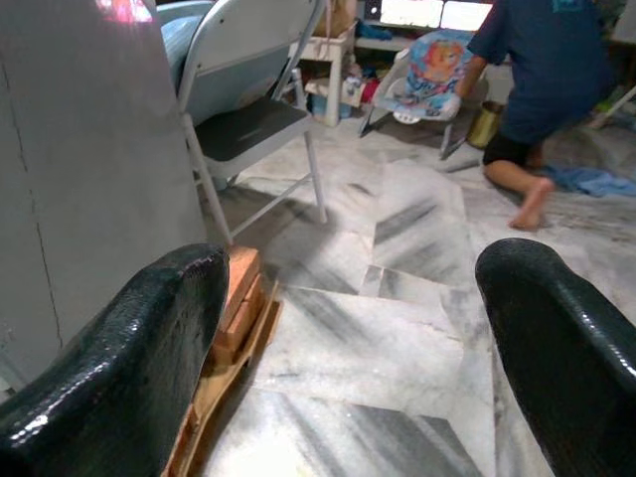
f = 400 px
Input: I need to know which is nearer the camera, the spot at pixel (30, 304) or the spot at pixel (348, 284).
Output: The spot at pixel (30, 304)
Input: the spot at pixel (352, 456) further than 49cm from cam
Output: Yes
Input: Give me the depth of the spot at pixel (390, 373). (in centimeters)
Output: 95.0cm
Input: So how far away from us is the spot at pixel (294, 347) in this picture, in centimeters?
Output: 99.5cm
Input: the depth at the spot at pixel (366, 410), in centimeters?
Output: 88.1cm
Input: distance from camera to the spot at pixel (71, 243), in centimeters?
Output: 46.1cm
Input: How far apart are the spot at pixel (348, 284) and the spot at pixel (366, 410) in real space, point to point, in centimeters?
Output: 37.3cm
